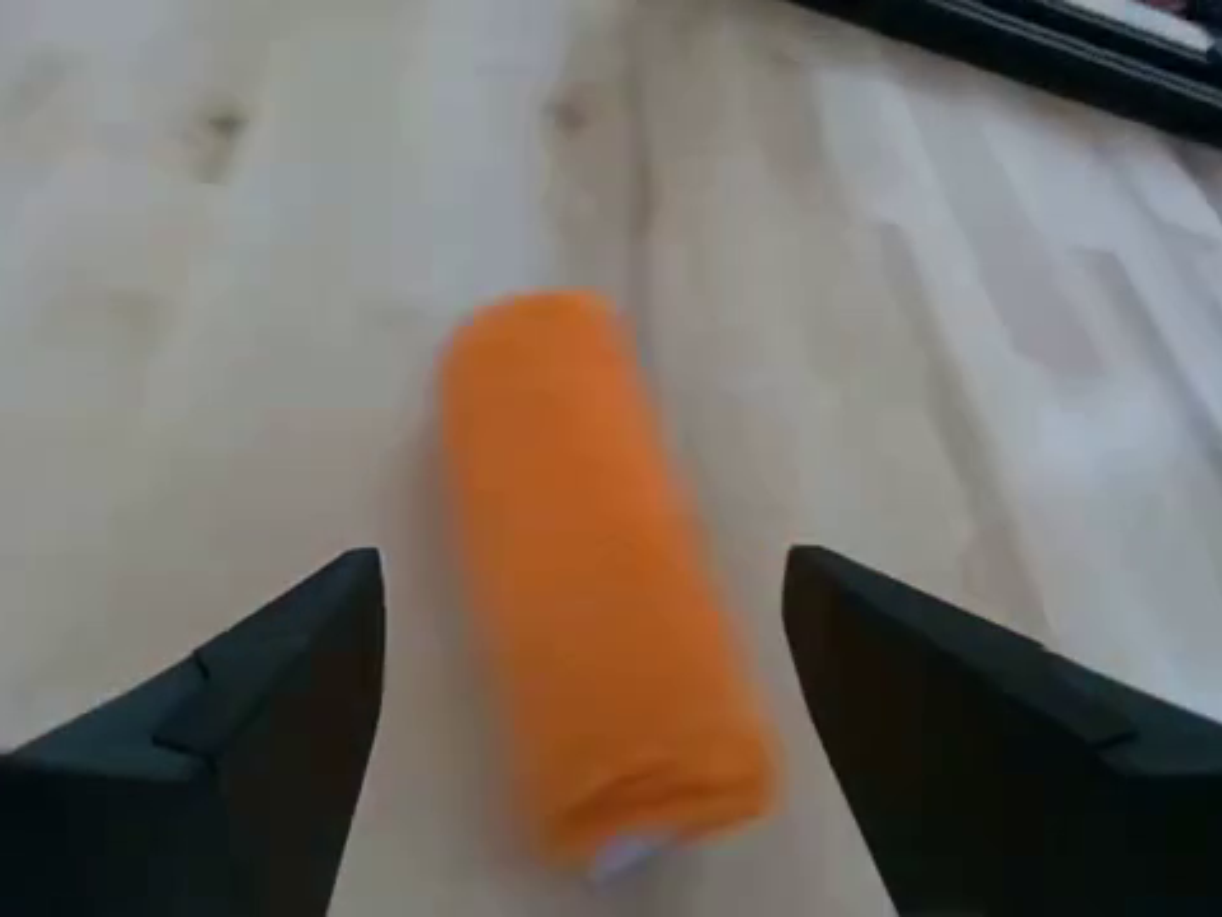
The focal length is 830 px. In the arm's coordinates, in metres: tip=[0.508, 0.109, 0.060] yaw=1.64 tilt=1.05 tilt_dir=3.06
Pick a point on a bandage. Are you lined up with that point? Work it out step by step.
Bandage: at (596, 574)
Where the gripper would land if lowered straight down: (519, 696)
Error right in the image ≈ 0.011 m
Error up in the image ≈ 0.018 m
Image right, in the arm's axes = (cos(yaw), sin(yaw)) = (cos(1.64), sin(1.64)) = (-0.069, 0.998)
Image up, in the arm's axes = (-sin(yaw), cos(yaw)) = (-0.998, -0.069)
Move = error right · image right + error up · image up = 0.011 · (-0.069, 0.998) + 0.018 · (-0.998, -0.069) = (-0.019, 0.010) m
New position = tip + move = (0.508, 0.109) + (-0.019, 0.010) = (0.489, 0.119) m
Length of the move = √((-0.019)² + 0.010²) = 0.021 m
Lined up (within 0.02 m)? 0.021 ≥ 0.02, so no
